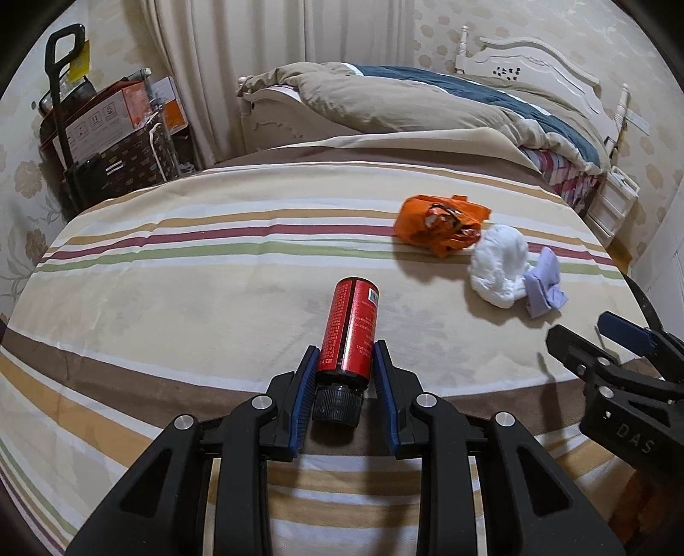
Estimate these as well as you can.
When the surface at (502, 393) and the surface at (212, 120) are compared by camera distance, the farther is the surface at (212, 120).
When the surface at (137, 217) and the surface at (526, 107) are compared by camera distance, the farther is the surface at (526, 107).
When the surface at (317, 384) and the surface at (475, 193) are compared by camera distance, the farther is the surface at (475, 193).
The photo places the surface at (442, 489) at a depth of 4.3 cm.
